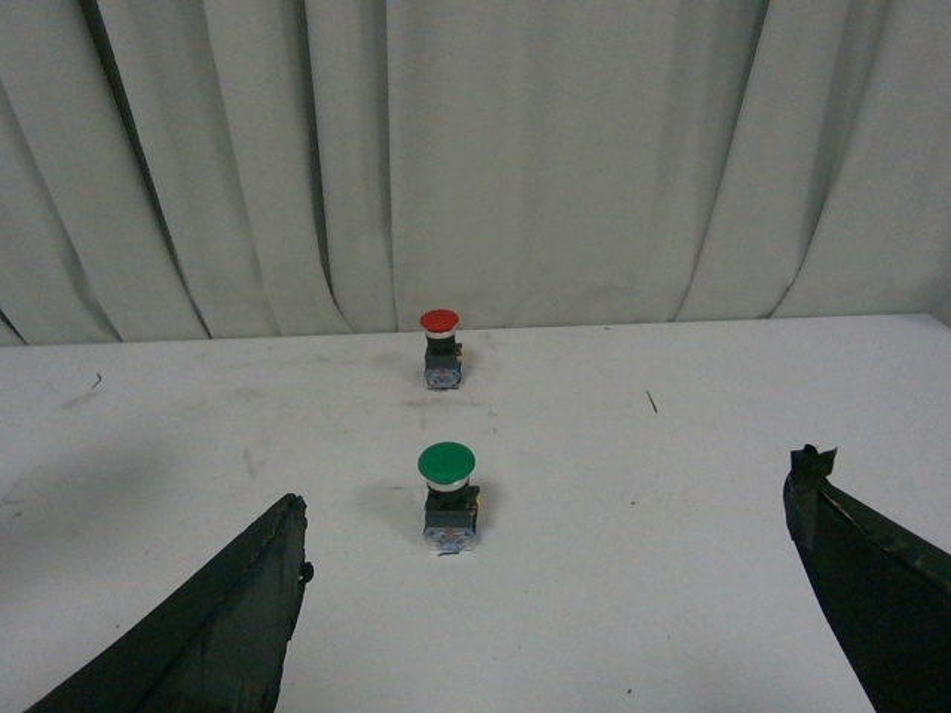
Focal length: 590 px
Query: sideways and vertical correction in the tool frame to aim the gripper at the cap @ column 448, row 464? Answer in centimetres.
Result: left 2.8; down 18.8
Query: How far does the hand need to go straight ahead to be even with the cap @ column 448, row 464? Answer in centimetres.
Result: 23.5
